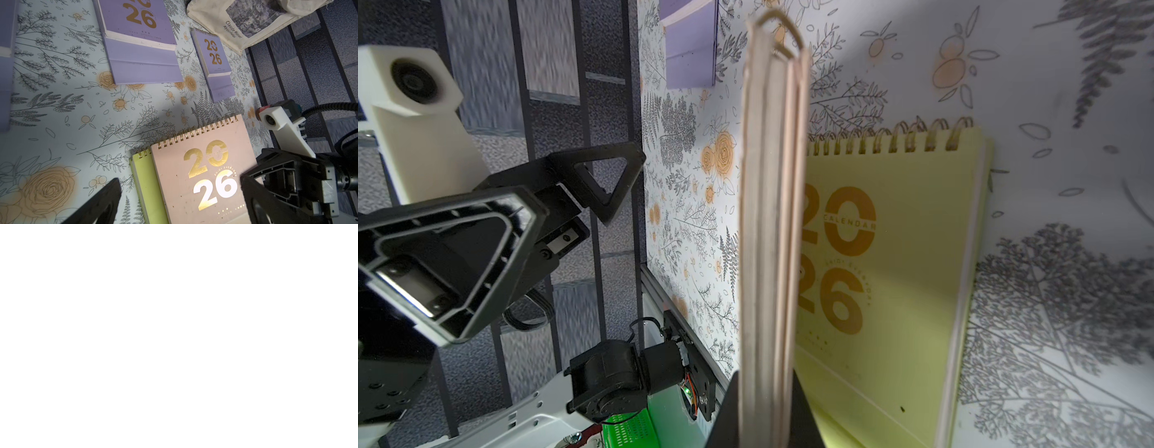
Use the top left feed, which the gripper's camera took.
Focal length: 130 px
Prompt: Tell me how far into the scene the peach calendar @ (x=203, y=174) sits, measured from the camera.
Response: 180 mm.

Prompt: Is the peach calendar @ (x=203, y=174) located on the left relative to the gripper in this image? Answer yes or no.
Response: No.

